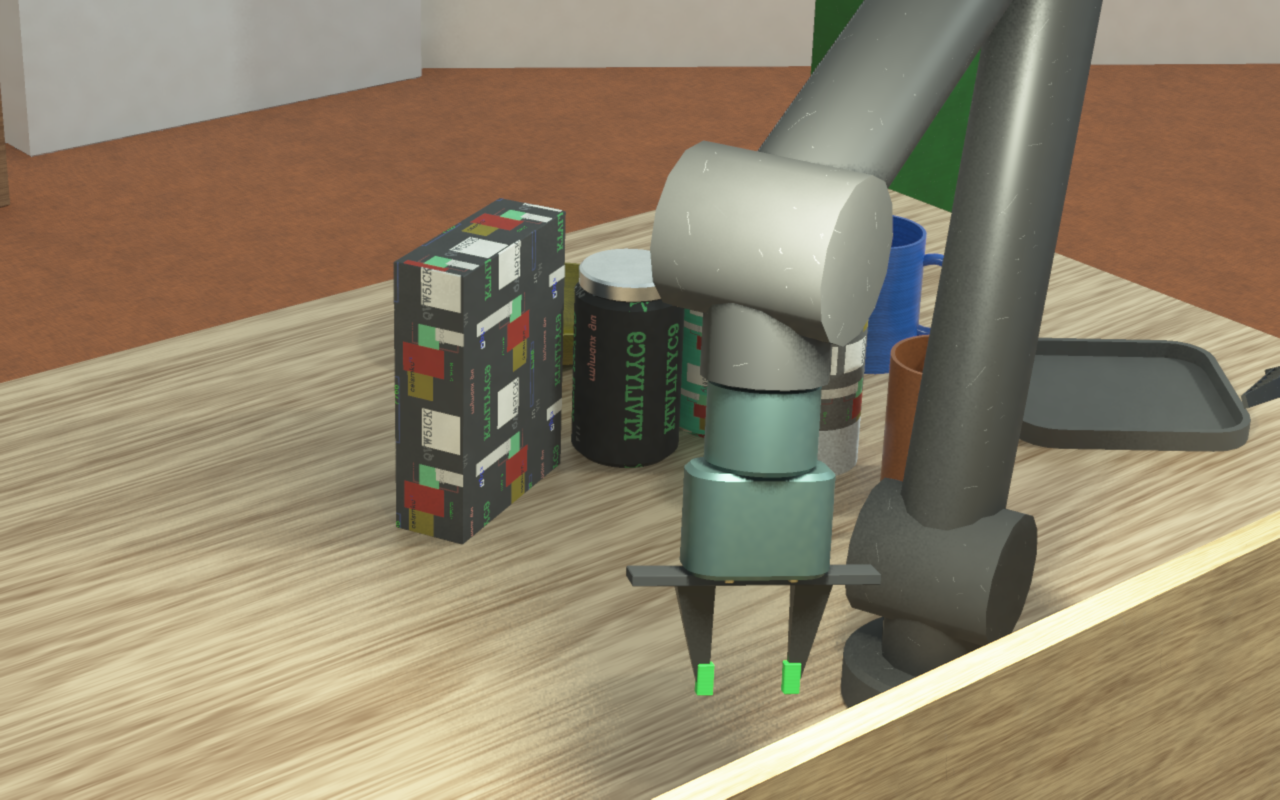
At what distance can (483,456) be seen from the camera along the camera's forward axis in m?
1.725

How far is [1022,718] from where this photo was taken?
3.990ft

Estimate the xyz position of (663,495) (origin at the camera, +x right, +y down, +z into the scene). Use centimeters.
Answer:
(1.8, 7.2, 180.8)

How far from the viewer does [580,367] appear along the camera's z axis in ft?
6.000

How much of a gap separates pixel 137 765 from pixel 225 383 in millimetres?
566

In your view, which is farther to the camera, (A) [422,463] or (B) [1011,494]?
(B) [1011,494]

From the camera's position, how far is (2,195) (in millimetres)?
4152

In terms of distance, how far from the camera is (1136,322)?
215.3 centimetres

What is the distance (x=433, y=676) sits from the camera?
1.560 meters

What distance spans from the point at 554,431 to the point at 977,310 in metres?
0.473

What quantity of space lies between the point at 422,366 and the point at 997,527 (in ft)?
1.451

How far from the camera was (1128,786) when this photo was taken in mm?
1310

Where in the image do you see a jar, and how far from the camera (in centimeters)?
(625, 363), 180.5 centimeters

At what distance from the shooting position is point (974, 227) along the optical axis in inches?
56.78

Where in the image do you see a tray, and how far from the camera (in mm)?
(1131, 397), 1994 mm

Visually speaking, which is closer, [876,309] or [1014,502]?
[1014,502]

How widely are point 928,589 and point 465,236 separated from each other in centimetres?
45.0

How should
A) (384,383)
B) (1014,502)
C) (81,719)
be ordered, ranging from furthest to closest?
(384,383), (1014,502), (81,719)

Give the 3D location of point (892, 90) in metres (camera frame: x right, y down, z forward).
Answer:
(0.131, -0.160, 1.238)
